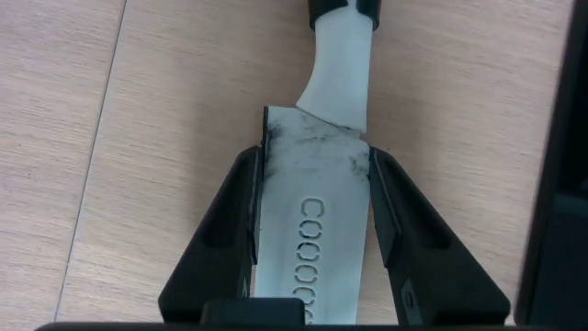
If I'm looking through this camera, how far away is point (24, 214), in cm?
13.5 centimetres.
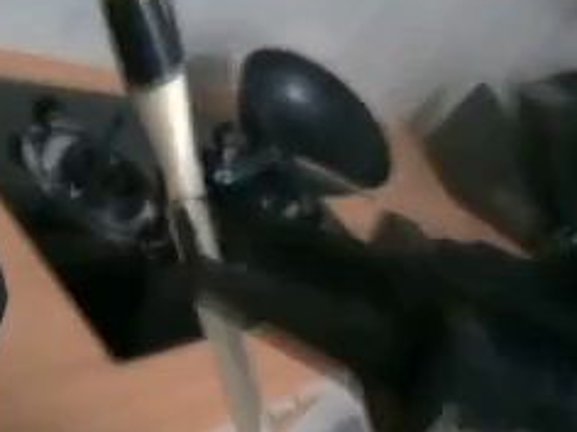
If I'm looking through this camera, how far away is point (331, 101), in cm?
131.1 centimetres.
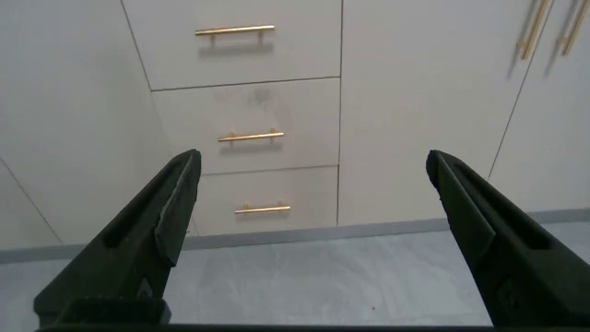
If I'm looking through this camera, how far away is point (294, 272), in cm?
87.8 centimetres.
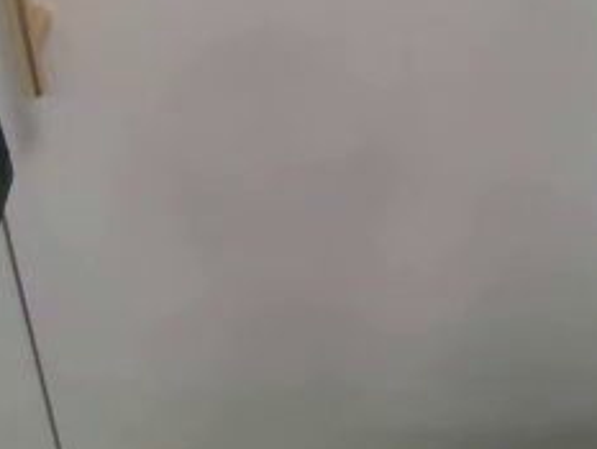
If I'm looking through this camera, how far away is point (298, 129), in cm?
38.4 centimetres.
